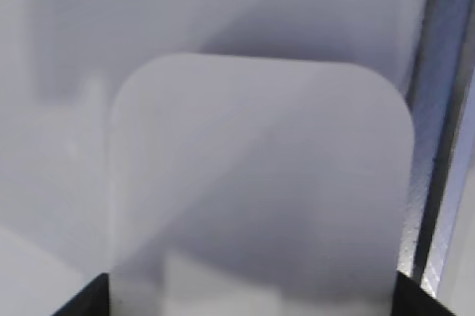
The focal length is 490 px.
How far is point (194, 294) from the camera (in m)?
0.10
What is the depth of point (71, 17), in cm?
12.2
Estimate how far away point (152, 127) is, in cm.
9.7
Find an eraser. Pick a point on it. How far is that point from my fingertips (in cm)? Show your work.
Where the fingertips would meet: at (247, 301), depth ~ 12.1 cm
Eraser: at (259, 208), depth ~ 10.1 cm
Ahead = object depth - fingertip depth = 10.1 - 12.1 = -2.0 cm
Right of the fingertips ~ 0.3 cm
Down from the fingertips ~ -2.4 cm
Distance = sqrt(ahead**2 + right**2 + down**2) = sqrt((-2.0)**2 + 0.3**2 + (-2.4)**2) = 3.1 cm
